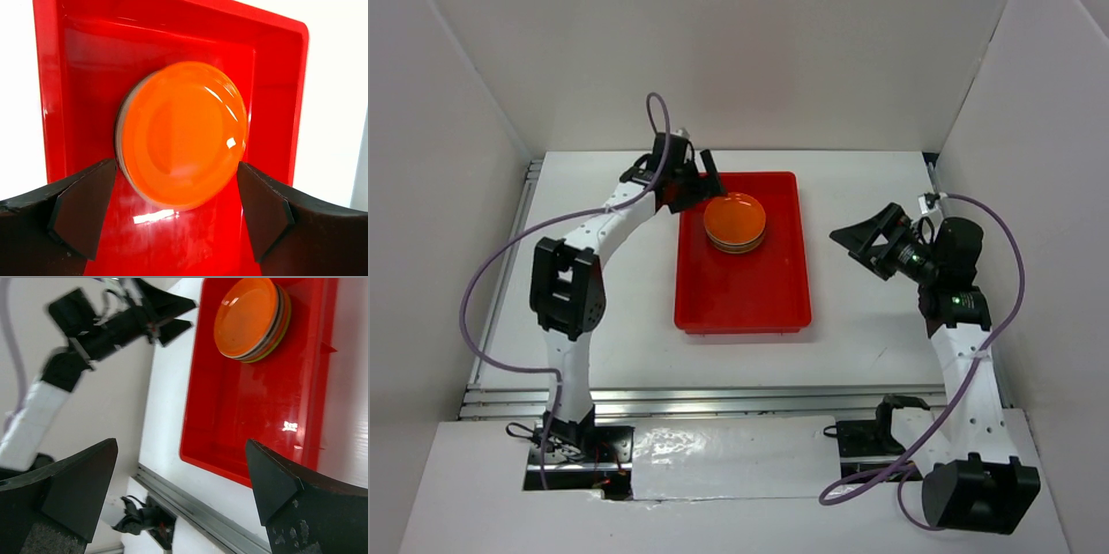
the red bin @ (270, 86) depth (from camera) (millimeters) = 320
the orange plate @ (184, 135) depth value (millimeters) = 247
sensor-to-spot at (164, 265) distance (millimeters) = 323
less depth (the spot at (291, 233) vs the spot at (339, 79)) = spot at (291, 233)
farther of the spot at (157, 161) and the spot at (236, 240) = spot at (236, 240)
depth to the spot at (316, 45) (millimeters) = 411
